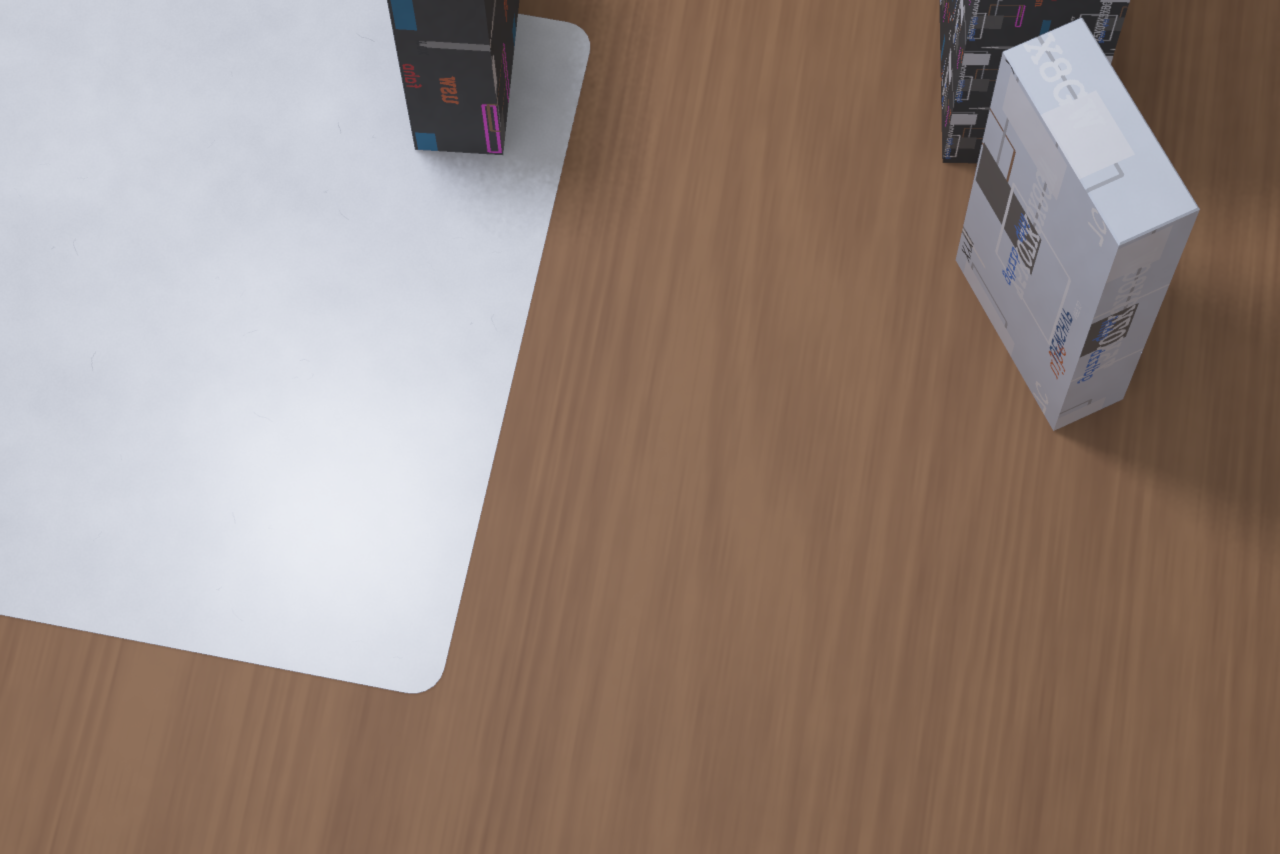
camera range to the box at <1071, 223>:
41.6 inches
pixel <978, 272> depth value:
47.2 inches
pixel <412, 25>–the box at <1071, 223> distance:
11.3 inches
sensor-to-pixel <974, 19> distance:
44.2 inches
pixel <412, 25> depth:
44.9 inches
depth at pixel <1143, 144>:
40.7 inches
